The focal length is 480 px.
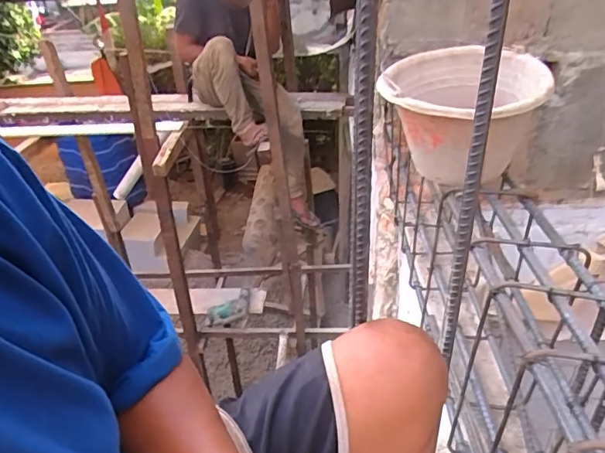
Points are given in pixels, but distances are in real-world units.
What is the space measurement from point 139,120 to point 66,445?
1938 millimetres

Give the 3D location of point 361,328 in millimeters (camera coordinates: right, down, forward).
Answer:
(62, 107, 504)

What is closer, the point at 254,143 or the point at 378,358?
the point at 378,358

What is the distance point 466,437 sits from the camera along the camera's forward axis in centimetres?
76.0

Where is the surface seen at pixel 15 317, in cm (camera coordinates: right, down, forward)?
(-14.3, 4.5, 24.0)

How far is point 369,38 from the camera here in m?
0.378

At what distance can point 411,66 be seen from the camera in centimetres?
86.9

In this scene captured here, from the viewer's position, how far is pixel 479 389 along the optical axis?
64.6 centimetres

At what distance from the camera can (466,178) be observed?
763 millimetres

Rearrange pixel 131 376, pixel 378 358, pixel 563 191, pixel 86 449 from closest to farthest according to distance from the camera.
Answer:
pixel 86 449
pixel 131 376
pixel 378 358
pixel 563 191

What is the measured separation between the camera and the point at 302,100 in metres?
2.331

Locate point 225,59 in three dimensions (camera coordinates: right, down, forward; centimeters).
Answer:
(-31.9, -69.4, 199.3)

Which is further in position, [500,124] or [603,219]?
[603,219]

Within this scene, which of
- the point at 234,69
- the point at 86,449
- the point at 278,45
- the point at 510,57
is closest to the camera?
the point at 86,449

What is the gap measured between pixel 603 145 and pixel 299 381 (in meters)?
1.202

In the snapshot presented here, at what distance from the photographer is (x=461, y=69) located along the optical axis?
32.82 inches

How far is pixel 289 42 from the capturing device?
266.0 centimetres

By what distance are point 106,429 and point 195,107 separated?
2.344 meters

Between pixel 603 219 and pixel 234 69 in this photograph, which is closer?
pixel 603 219

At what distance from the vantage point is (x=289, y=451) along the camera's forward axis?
42.9cm

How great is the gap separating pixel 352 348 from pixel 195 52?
6.820 ft

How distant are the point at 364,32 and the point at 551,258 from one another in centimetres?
43.7

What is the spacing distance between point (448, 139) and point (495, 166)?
0.091m
